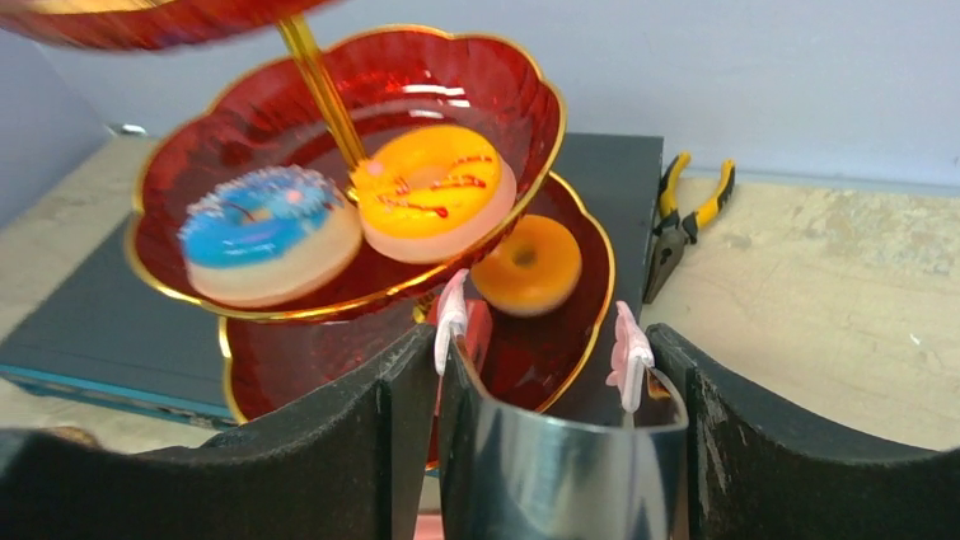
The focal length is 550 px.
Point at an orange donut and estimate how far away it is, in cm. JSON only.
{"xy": [524, 278], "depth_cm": 31.8}
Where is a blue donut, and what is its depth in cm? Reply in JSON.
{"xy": [266, 209], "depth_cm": 21.7}
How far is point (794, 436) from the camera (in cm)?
7.4
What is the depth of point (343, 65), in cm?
29.8
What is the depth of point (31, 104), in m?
0.603
